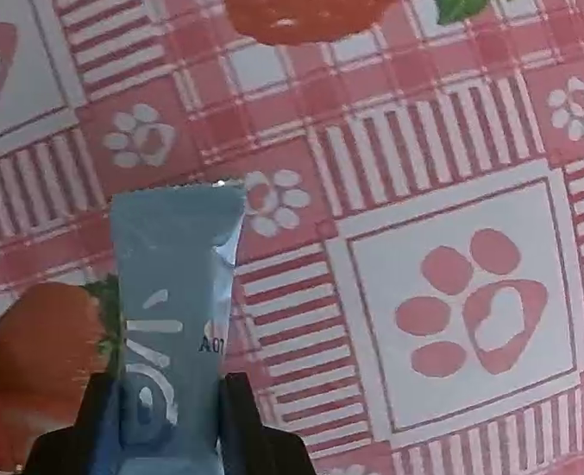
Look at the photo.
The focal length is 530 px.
1. How much distance separates the camera from the surface at (175, 462) in centimetres? Leave out the unit.
10.2
2. From where this photo was taken, how far away is the surface at (285, 459) in centimetres? Leave out the unit.
8.4
3. Let me know the depth of the surface at (380, 163). Answer in centimetres. Leave out the unit.
16.5
4. Give me the range from the camera to the surface at (283, 444). Answer in centimetres. Leave out the unit.
8.8
5. Tell me the distance between the camera and the surface at (336, 410). Answer in centimetres. Leave out the unit.
17.3
6. Tell me the distance between the camera and the surface at (24, 1). Answer in centimetres. Leave out the unit.
15.6
